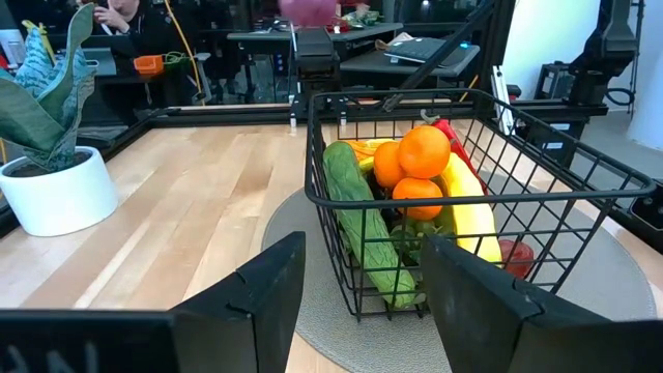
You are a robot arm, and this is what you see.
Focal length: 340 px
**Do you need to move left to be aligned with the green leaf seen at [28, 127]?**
yes

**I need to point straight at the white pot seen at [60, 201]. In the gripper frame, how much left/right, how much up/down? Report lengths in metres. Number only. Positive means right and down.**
[-0.314, 0.082]

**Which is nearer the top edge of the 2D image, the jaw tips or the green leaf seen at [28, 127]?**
the green leaf seen at [28, 127]

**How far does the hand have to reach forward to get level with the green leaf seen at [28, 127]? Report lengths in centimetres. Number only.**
23.8

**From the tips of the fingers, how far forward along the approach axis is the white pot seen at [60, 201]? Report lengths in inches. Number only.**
9.6

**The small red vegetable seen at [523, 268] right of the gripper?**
yes

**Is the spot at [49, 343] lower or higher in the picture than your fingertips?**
lower

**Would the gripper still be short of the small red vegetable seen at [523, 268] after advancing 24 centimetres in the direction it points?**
no

